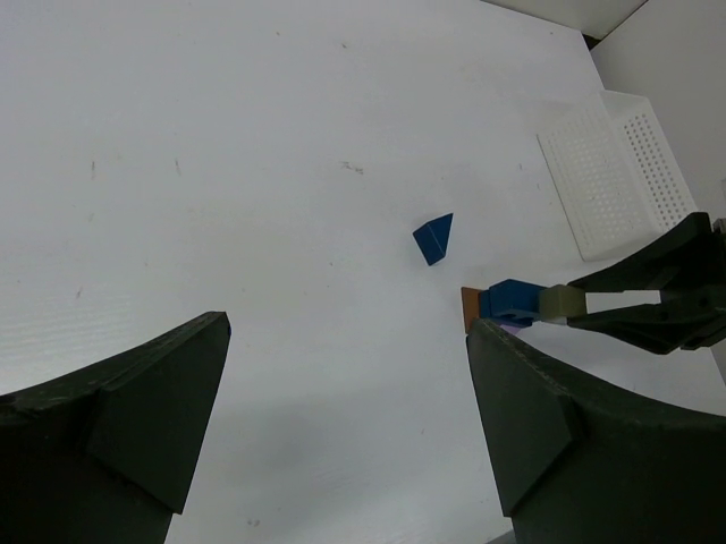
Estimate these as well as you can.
To reach the notched blue block located at (432, 237), the hand has to go right.
The remaining forward travel before the fingers are even with the notched blue block located at (432, 237) is 23.9 centimeters.
